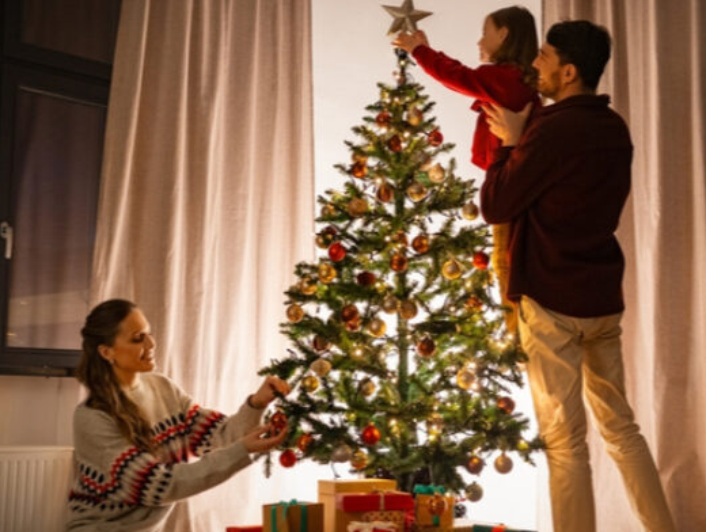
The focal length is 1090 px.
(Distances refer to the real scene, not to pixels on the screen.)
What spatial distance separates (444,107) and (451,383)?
2.10 metres

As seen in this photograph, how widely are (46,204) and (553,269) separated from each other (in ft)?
6.61

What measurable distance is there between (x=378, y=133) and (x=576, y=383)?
105 centimetres

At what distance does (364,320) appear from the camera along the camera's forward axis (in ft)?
11.1

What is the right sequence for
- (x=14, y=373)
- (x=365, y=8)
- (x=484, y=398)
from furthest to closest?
(x=365, y=8), (x=14, y=373), (x=484, y=398)

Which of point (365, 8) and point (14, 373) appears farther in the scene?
point (365, 8)

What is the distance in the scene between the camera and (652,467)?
322 cm

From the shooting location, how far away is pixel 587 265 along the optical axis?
3136 mm

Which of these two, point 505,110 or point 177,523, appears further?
point 177,523

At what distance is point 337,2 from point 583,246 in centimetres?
242

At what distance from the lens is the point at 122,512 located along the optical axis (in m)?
3.03

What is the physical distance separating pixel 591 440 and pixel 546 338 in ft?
3.80

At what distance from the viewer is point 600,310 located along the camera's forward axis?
314 centimetres

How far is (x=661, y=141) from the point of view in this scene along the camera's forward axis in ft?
13.5

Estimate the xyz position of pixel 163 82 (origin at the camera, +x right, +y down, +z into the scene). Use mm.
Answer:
(-727, -707, 4228)

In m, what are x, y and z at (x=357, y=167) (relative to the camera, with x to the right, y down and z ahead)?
(0.02, -0.32, 3.50)

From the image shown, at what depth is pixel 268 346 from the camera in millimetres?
4409

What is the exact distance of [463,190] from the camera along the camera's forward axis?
3513 mm

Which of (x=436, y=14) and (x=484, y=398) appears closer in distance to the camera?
(x=484, y=398)

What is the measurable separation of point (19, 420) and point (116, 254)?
674 mm

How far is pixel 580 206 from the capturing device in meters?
3.13

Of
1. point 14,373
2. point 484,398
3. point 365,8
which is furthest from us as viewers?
point 365,8

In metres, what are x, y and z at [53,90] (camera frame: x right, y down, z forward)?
(-1.13, -0.66, 4.17)
